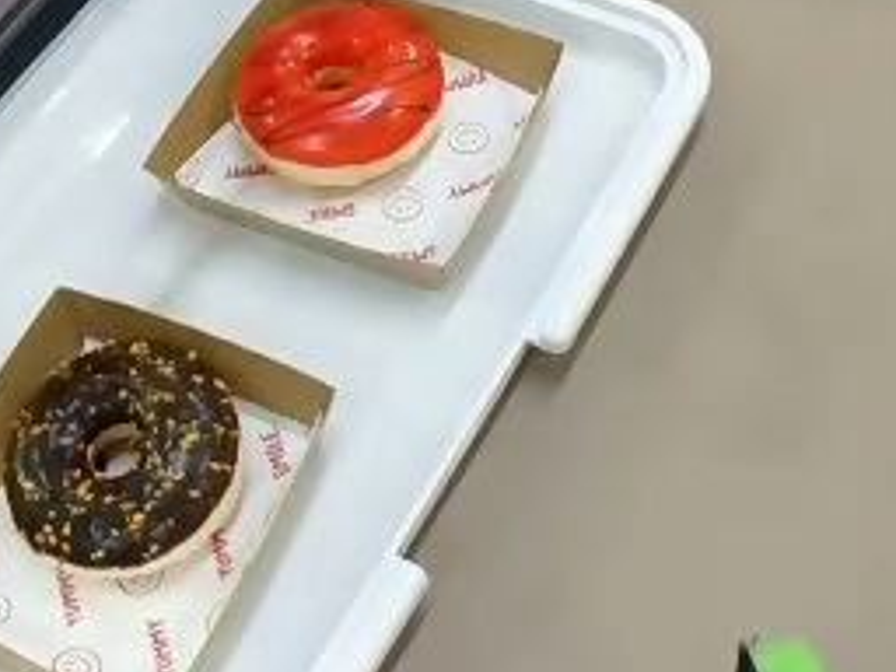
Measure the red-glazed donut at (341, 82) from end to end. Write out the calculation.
Physical size ≈ 8.9 cm
Edges: (236, 92), (442, 92)
Size in the image = 442 − 236 = 206 px
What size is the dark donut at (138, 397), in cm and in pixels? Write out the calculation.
Physical size ≈ 9.3 cm
Edges: (33, 543), (209, 367)
Size in the image = √((209 − 33)² + (543 − 367)²) = 249 px
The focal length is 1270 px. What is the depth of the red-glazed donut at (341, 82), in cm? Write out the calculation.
Distance = focal length × physical size / size in the image = 1270 × 8.9 / 206 = 54.9 cm
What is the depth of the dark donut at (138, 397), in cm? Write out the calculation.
Distance = focal length × physical size / size in the image = 1270 × 9.3 / 249 = 47.4 cm
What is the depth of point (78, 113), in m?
0.590
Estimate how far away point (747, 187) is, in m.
0.526
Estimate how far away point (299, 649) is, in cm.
43.8
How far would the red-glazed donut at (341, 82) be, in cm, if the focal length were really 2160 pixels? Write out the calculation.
Distance = focal length × physical size / size in the image = 2160 × 8.9 / 206 = 93.3 cm
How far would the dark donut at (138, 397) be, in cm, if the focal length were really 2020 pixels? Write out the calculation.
Distance = focal length × physical size / size in the image = 2020 × 9.3 / 249 = 75.4 cm
